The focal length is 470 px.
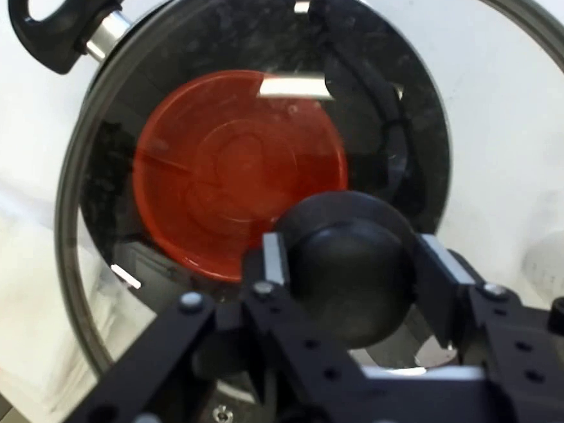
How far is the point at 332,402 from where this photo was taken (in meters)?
0.081

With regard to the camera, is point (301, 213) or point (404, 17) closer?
point (301, 213)

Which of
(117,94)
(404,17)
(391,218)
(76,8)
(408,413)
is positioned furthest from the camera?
(404,17)

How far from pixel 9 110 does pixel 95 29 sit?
0.162 meters

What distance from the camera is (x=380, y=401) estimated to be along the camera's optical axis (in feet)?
0.262

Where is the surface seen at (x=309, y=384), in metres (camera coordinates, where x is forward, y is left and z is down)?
(0.086, -0.005, 0.032)

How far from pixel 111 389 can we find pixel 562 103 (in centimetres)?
41.8

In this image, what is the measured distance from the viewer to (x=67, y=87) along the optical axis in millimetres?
394

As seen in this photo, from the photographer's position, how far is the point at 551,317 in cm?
12.6

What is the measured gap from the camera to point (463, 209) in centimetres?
41.6

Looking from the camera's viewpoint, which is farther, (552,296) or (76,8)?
(552,296)

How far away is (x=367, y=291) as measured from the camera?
15.5 cm

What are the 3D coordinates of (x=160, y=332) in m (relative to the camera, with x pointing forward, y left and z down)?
(0.105, 0.027, 0.027)

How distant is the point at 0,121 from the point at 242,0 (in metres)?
0.301

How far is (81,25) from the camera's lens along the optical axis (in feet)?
0.941

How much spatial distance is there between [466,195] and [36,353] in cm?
40.2

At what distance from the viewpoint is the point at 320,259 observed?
154 millimetres

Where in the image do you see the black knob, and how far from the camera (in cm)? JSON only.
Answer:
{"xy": [352, 276], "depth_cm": 15.5}
